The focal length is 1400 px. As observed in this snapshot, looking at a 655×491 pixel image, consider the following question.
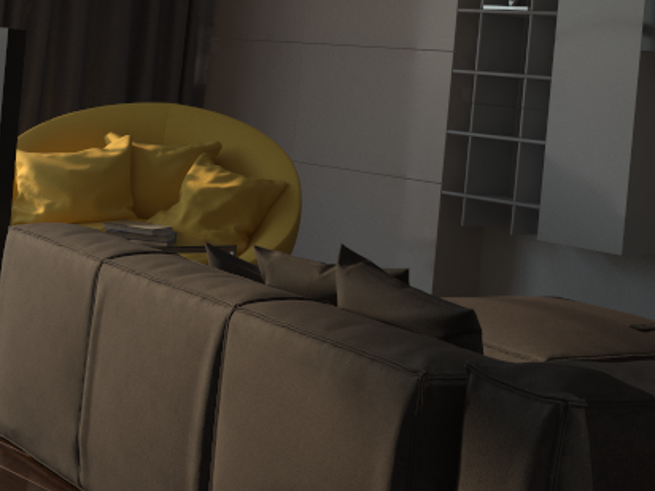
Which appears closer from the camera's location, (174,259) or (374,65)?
(174,259)

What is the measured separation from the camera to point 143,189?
21.4 ft

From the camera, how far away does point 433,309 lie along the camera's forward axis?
121 inches

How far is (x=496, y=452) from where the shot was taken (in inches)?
100

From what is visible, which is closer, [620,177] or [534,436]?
[534,436]

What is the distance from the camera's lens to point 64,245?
4016 millimetres

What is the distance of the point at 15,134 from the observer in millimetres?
4616

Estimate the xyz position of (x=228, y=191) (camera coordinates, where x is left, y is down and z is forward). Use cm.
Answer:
(45, -25, 633)

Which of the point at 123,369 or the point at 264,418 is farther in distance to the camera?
the point at 123,369

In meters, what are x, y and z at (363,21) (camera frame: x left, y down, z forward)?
(-0.20, -1.25, 7.75)

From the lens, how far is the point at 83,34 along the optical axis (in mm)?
8087

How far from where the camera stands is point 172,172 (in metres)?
6.54

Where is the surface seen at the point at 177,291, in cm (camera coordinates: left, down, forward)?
(37, 11, 345)

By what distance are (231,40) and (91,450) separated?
5.32 m

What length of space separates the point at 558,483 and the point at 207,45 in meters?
6.81

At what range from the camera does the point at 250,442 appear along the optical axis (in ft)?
10.2

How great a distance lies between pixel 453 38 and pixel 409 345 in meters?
4.67

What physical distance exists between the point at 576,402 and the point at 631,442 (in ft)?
0.54

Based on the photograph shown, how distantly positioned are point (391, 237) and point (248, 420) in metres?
4.58

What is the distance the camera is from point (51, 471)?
410 centimetres

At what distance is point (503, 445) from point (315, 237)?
5543 millimetres

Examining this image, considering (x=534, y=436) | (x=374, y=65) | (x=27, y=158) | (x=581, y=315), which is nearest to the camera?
(x=534, y=436)

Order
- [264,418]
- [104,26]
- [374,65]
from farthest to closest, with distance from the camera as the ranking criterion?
[104,26]
[374,65]
[264,418]
